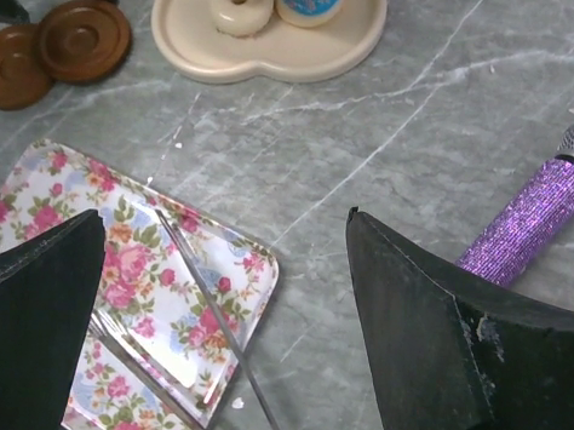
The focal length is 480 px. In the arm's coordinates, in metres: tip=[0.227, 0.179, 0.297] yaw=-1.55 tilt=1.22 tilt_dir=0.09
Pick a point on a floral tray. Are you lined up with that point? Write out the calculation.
Floral tray: at (150, 294)
Spot straight below the gripper: (304, 291)
Error right in the picture ≈ -0.140 m
Error up in the picture ≈ -0.001 m
Picture right, in the arm's axes = (cos(yaw), sin(yaw)) = (cos(-1.55), sin(-1.55)) = (0.021, -1.000)
Picture up, in the arm's axes = (-sin(yaw), cos(yaw)) = (1.000, 0.021)
Move = error right × picture right + error up × picture up = -0.140 × (0.021, -1.000) + (-0.001) × (1.000, 0.021) = (-0.004, 0.140) m
Goal = tip + move = (0.227, 0.179) + (-0.004, 0.140) = (0.223, 0.319) m
Distance to move = √((-0.004)² + 0.140²) = 0.140 m
Lined up (within 0.02 m)? 0.140 ≥ 0.02, so no
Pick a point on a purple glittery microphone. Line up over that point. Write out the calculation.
Purple glittery microphone: at (562, 185)
Spot straight below the gripper: (304, 291)
Error right in the picture ≈ 0.209 m
Error up in the picture ≈ 0.074 m
Picture right, in the arm's axes = (cos(yaw), sin(yaw)) = (cos(-1.55), sin(-1.55)) = (0.021, -1.000)
Picture up, in the arm's axes = (-sin(yaw), cos(yaw)) = (1.000, 0.021)
Move = error right × picture right + error up × picture up = 0.209 × (0.021, -1.000) + 0.074 × (1.000, 0.021) = (0.078, -0.207) m
Goal = tip + move = (0.227, 0.179) + (0.078, -0.207) = (0.305, -0.028) m
Distance to move = √(0.078² + (-0.207)²) = 0.221 m
Already lined up (within 0.02 m)? 0.221 ≥ 0.02, so no
